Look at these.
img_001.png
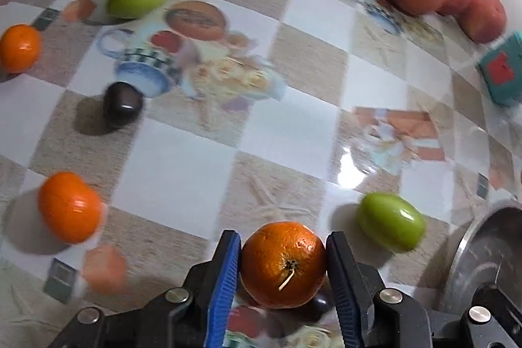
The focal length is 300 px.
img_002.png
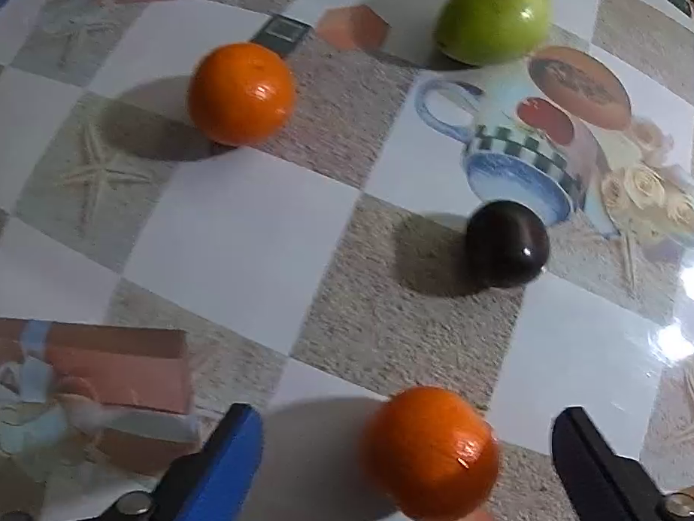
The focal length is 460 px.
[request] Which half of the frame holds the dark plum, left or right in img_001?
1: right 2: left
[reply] 2
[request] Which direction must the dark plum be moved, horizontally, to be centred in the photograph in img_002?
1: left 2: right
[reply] 1
